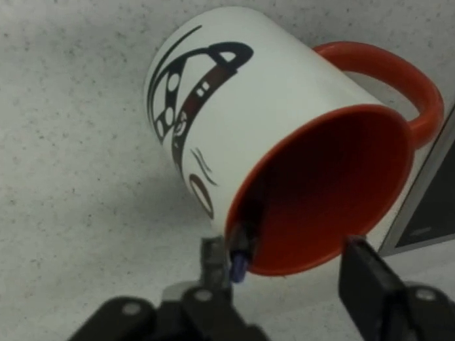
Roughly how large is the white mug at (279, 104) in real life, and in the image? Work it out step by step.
Real size ~ 12.0 cm
Edges: (203, 13), (378, 220)
Apparent size = sqrt((378 - 203)**2 + (220 - 13)**2) = 271 px
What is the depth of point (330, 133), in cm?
21.6
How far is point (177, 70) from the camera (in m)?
0.21
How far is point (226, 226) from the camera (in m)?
0.17
